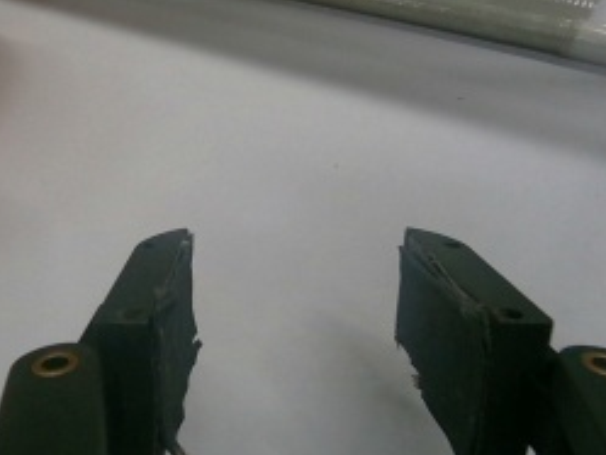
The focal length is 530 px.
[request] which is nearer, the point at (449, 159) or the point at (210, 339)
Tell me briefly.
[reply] Should be the point at (210, 339).
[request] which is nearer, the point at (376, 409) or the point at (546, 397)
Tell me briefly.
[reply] Should be the point at (546, 397).
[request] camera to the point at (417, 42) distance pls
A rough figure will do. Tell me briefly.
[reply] Depth: 8 in.
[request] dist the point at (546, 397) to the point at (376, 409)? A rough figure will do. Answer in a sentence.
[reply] It comes to 2 in.
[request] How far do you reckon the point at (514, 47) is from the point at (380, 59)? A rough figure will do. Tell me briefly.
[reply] approx 2 in
